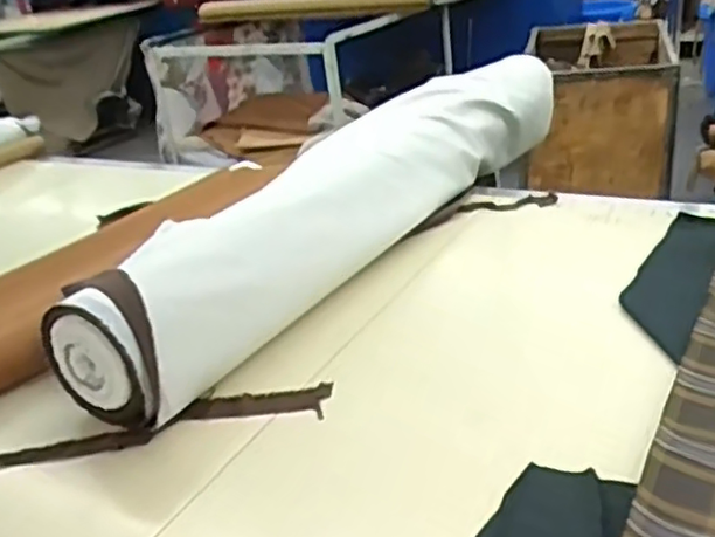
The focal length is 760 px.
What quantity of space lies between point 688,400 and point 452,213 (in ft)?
2.406

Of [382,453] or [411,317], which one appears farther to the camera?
[411,317]

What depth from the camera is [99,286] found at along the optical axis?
1.069 meters

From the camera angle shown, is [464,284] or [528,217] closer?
[464,284]

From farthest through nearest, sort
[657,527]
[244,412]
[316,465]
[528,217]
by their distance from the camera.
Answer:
[528,217], [244,412], [316,465], [657,527]

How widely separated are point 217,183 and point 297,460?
1093 millimetres

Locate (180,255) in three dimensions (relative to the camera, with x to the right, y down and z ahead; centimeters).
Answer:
(-25.3, -1.8, 109.1)

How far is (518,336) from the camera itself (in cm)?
111.7

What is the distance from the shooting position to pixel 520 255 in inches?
53.34

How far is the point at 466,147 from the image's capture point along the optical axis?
1653mm

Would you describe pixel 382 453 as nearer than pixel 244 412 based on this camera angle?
Yes

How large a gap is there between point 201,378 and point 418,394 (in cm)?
30.3

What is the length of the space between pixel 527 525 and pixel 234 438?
0.392 m

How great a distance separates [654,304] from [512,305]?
0.684 ft

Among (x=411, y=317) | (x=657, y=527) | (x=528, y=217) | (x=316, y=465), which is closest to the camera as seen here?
(x=657, y=527)

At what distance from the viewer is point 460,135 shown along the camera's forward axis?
5.319 ft

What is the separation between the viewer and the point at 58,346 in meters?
1.035

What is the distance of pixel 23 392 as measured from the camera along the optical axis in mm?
1186

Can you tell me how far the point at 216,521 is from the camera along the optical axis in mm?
855

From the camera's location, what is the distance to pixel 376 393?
3.445ft

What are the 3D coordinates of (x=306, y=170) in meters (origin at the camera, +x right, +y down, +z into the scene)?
(-0.085, -0.164, 1.278)

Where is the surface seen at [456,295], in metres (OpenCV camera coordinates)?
(0.159, 0.043, 1.234)

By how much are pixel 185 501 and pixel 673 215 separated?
1.034m
